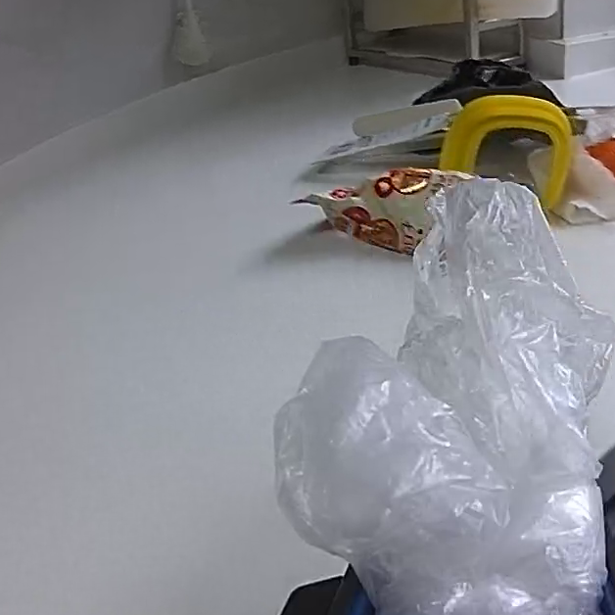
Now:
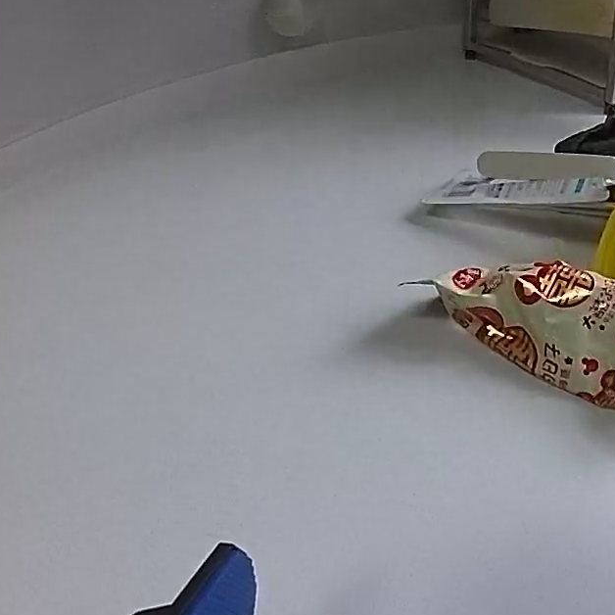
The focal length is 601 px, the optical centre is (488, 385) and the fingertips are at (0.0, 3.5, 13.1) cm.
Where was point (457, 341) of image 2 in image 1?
[342, 245]
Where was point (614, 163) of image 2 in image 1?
[455, 102]
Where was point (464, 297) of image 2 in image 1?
[338, 202]
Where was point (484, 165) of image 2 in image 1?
[358, 129]
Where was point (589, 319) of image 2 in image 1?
[432, 199]
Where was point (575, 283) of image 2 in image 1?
[419, 177]
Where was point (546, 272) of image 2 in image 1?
[397, 173]
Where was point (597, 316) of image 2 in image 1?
[438, 196]
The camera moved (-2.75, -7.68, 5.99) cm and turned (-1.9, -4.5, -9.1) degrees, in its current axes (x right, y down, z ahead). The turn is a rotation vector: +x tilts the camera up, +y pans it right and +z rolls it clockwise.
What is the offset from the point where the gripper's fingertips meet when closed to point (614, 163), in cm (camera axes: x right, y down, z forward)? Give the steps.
In image 1: (455, 102)
Lens distortion: too large to triangulate
Estimated depth ≈ 28.8 cm
Right of the camera ≈ 6.5 cm
Down from the camera ≈ -11.4 cm
Offset = (right, down, depth) - fingertips = (6.5, -11.4, 28.8) - (0.0, 3.5, 13.1) = (6.5, -14.9, 15.7) cm
Is that point where the fingertips would close? no
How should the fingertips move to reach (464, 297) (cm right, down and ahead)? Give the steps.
In image 1: (338, 202)
Lens distortion: too large to triangulate
Estimated depth ≈ 23.1 cm
Right of the camera = (x - centre x) · depth / focal length = (464 - 488) · 23.1 / 601 = -0.9 cm
Down from the camera = (y - centre y) · depth / focal length = (297 - 385) · 23.1 / 601 = -3.4 cm
Offset = (right, down, depth) - fingertips = (-0.9, -3.4, 23.1) - (0.0, 3.5, 13.1) = (-0.9, -6.9, 10.0) cm
Is that point where the fingertips would close? no
